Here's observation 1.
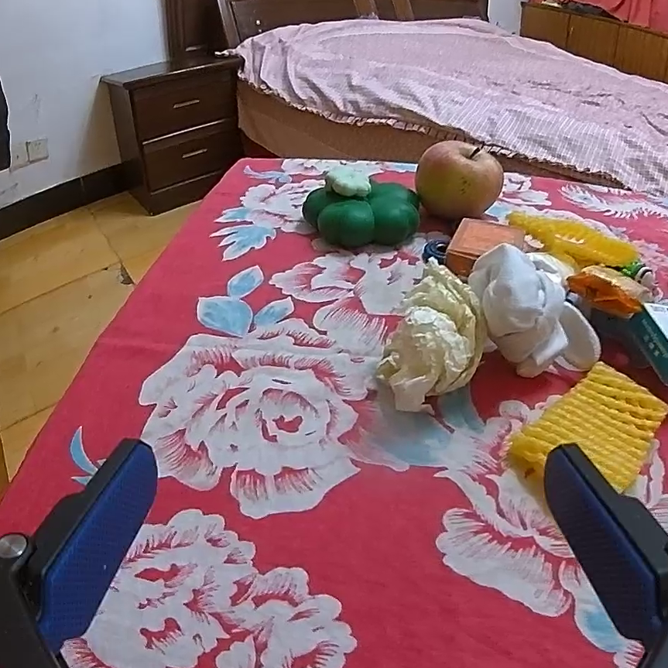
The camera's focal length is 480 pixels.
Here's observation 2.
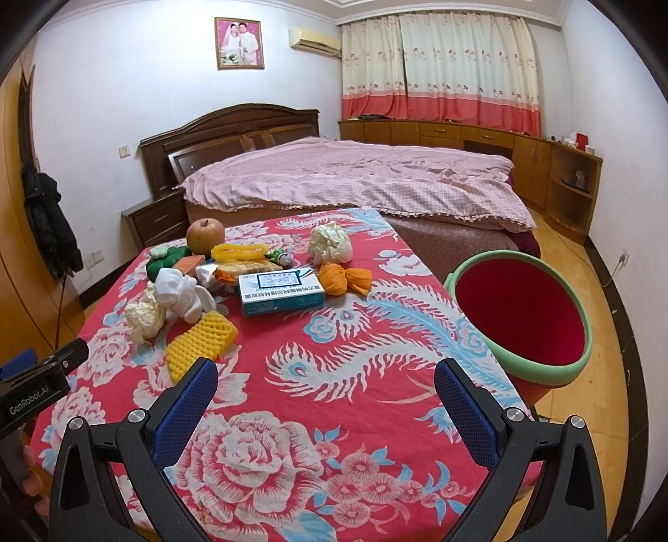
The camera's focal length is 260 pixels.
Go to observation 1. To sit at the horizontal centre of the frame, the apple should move left.
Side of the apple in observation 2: left.
